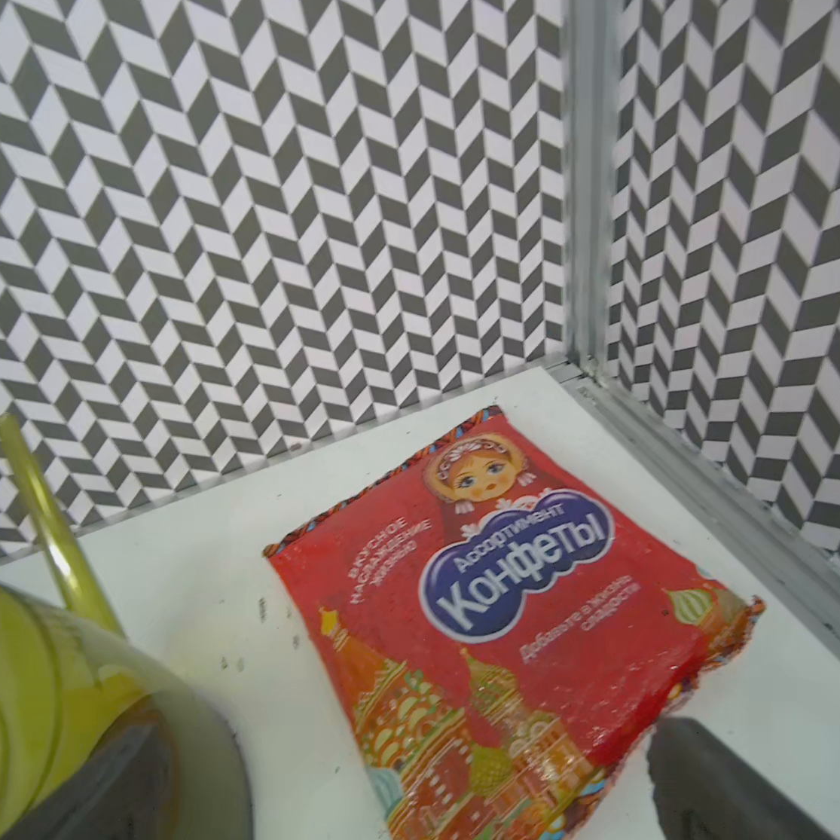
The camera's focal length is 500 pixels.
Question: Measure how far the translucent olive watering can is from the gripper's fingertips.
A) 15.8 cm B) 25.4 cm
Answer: A

